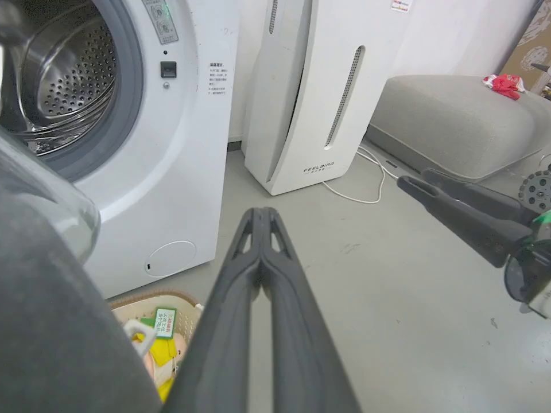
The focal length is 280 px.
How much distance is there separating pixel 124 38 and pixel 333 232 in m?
0.759

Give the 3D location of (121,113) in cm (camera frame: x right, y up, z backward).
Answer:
(-21.9, 13.2, -38.5)

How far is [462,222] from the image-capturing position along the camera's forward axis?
0.172 meters

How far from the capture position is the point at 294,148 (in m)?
0.861

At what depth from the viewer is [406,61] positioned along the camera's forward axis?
51.29 inches

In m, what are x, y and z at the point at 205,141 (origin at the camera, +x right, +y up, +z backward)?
(-0.120, 0.110, -0.469)

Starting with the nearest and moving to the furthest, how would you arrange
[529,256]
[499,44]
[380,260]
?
[529,256] < [380,260] < [499,44]

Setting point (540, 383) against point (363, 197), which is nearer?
point (540, 383)

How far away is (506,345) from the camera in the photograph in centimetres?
71.8

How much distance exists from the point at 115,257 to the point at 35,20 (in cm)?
50.9

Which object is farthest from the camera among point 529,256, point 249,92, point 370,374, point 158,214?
point 249,92

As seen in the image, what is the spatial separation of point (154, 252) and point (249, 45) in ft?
2.457

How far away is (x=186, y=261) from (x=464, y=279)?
2.677ft

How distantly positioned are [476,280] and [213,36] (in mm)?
972

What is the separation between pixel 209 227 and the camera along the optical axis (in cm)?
62.1

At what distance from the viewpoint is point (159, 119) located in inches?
16.59

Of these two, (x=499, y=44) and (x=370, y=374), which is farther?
(x=499, y=44)

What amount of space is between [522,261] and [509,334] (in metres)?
0.831

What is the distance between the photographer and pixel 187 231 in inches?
23.22

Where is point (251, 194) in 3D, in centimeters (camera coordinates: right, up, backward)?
(-8.8, 4.1, -97.9)

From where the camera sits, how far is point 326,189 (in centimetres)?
109.9

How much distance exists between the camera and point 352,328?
677 mm

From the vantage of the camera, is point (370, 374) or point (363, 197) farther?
point (363, 197)
